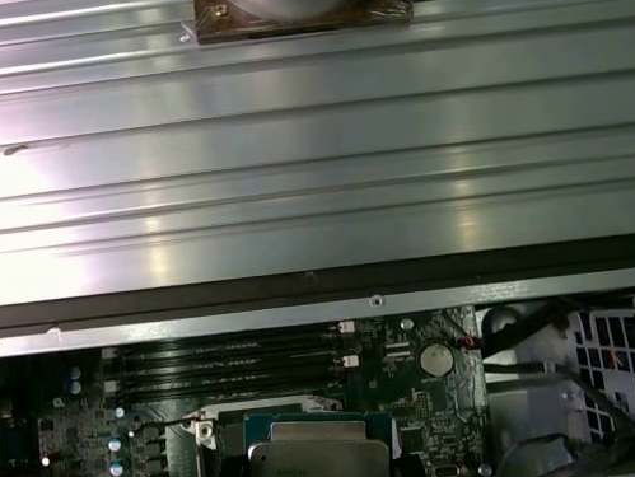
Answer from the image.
Need the closer of point column 94, row 433 and point column 404, row 150 to the camera. Answer: point column 94, row 433
Distance between point column 124, row 66 and point column 314, row 242 please
In inches, please. Digits only. Answer: 7.7
Estimate the distance from the camera to point column 314, row 242. In inches, please. Digits only. Answer: 14.3
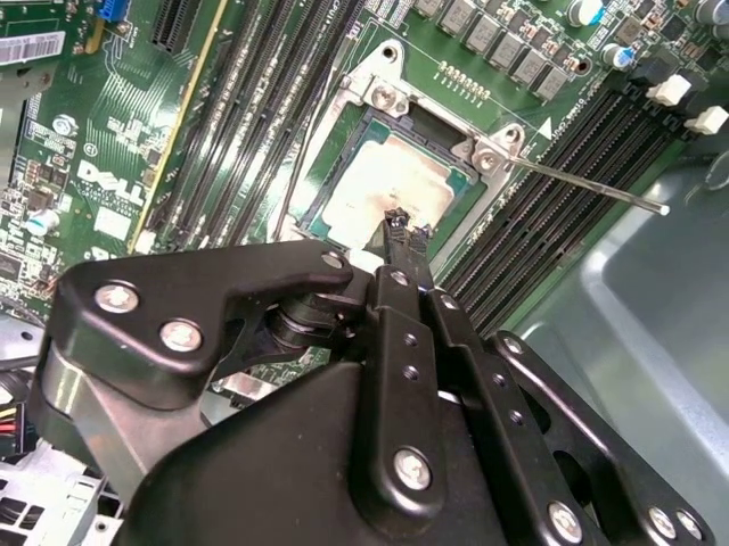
Distance between point column 368, row 346 and point column 629, row 333 please
In inches, please. Digits only. Answer: 4.8
Estimate the distance from the camera to point column 703, row 123. In inches, please. Digits only. Answer: 6.0
